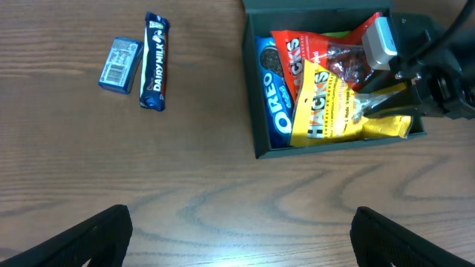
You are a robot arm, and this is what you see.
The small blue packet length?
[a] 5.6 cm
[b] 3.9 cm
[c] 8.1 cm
[c] 8.1 cm
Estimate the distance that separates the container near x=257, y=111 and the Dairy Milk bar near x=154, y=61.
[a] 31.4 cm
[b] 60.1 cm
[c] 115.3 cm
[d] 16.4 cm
[d] 16.4 cm
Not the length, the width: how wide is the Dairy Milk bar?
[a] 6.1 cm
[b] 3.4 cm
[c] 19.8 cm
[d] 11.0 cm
[b] 3.4 cm
